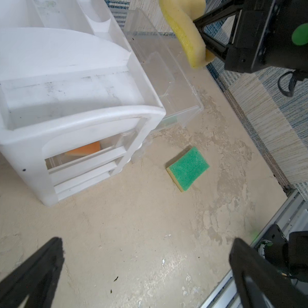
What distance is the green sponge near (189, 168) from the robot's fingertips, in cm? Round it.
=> 38 centimeters
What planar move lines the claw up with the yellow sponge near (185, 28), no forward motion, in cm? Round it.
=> 5 centimeters right / 12 centimeters up
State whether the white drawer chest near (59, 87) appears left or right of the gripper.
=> left
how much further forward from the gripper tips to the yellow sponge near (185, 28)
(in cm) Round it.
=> 19 centimeters
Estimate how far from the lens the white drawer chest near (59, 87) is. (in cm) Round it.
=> 19 centimeters
